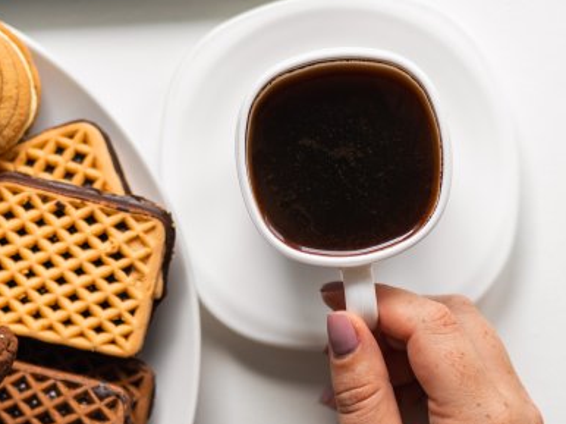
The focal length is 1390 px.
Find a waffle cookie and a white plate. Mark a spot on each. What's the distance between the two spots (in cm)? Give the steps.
Waffle cookie: at (69, 263), depth ≈ 55.0 cm
White plate: at (216, 194), depth ≈ 59.0 cm
Gap in the image plane ≈ 6.6 cm
Depth gap = 59.0 − 55.0 = 4.0 cm
Straight-line distance = √(gap in the image plane² + depth gap²) = √(6.6² + 4.0²) = 7.7 cm
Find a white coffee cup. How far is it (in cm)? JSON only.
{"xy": [339, 258], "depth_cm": 52.8}
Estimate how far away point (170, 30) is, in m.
0.604
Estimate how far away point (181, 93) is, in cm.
58.7
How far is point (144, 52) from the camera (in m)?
0.604
